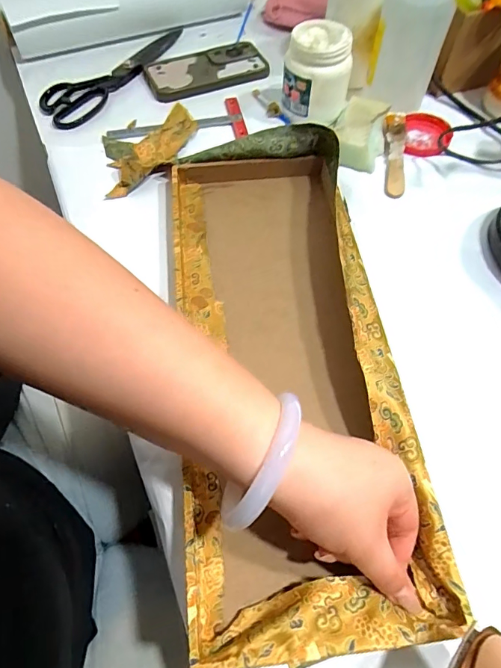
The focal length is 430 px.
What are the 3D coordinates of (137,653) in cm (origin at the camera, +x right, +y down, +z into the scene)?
(-10.1, 28.6, 38.5)

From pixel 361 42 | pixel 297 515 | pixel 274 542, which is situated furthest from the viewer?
pixel 361 42

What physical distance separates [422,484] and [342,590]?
3.39 inches

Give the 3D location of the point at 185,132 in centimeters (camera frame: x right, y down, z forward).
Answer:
(-7.9, -24.4, 52.2)

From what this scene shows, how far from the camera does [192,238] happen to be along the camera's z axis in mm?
443

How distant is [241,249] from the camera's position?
44.1 centimetres

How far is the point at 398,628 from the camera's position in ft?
0.844

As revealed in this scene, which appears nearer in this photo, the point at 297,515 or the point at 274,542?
the point at 297,515

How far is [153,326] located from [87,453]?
27.7 cm

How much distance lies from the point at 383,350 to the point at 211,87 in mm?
431

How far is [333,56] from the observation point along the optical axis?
471 millimetres

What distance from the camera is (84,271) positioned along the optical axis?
0.772 feet

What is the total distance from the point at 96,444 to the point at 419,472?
0.323m

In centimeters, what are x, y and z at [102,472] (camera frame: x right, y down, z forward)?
(-15.8, 14.7, 45.8)

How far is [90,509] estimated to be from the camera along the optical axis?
1.524 ft

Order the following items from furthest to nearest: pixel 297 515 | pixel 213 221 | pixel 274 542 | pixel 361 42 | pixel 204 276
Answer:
pixel 361 42, pixel 213 221, pixel 204 276, pixel 274 542, pixel 297 515

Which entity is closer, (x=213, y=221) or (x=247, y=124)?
(x=213, y=221)

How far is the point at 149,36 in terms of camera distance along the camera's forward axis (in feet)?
2.121

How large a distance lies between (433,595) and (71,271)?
297 mm

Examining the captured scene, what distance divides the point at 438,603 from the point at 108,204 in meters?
0.470

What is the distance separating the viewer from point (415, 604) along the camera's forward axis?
0.885ft

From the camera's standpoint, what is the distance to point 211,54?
0.592 m

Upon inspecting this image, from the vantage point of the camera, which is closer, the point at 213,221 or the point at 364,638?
the point at 364,638
